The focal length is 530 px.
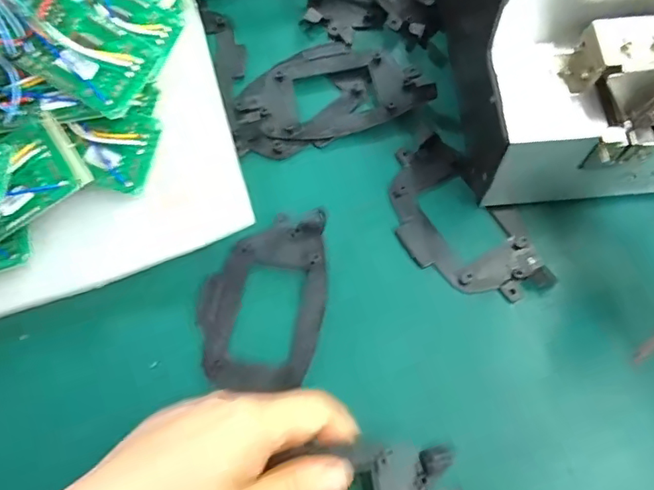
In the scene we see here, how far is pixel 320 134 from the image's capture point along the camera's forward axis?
34.2cm

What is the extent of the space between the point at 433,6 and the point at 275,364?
27.7 centimetres

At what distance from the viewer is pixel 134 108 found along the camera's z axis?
32.4 centimetres

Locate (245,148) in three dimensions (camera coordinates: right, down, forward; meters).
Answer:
(-0.052, -0.063, 0.345)

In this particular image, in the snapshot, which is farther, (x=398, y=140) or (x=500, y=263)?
(x=398, y=140)

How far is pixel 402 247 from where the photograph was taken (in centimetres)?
31.3

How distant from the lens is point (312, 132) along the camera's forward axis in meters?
0.342

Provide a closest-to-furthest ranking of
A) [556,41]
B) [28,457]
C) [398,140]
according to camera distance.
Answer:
[556,41], [28,457], [398,140]

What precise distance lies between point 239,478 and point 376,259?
0.142 metres

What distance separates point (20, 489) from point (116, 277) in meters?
0.117

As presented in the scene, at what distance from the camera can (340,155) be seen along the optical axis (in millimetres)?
337

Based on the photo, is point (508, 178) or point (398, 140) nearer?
point (508, 178)

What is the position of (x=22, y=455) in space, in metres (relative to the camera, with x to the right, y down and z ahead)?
(-0.161, 0.111, 0.294)

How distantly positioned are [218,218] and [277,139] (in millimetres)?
73

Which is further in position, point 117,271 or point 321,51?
point 321,51

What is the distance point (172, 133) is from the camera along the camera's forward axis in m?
0.318

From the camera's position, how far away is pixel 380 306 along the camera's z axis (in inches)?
12.07

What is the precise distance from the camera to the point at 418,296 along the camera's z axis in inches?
12.18

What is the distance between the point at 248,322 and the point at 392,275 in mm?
88

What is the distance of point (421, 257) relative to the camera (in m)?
0.312

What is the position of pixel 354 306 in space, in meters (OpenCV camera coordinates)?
(0.016, 0.036, 0.304)

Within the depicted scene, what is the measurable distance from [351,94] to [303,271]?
0.130 metres

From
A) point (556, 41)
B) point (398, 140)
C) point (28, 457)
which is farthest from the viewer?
point (398, 140)
